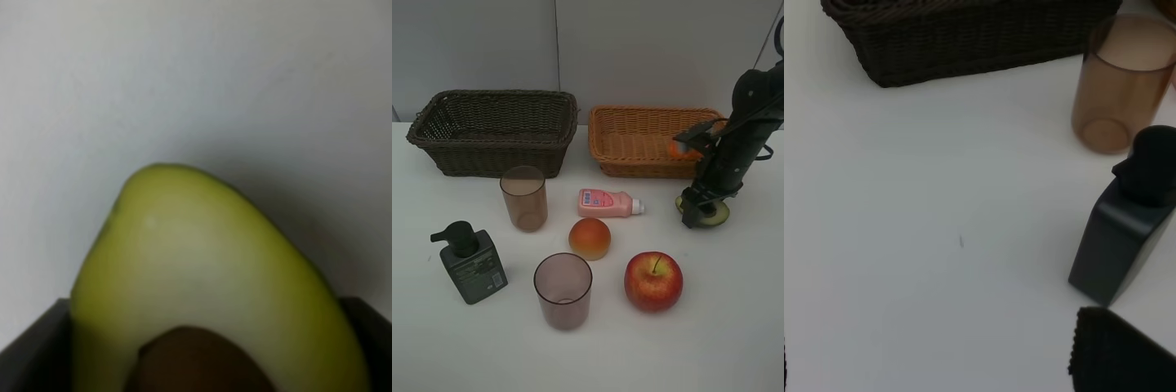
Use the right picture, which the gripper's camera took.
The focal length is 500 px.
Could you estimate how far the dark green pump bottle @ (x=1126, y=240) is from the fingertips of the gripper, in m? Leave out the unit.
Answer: 0.196
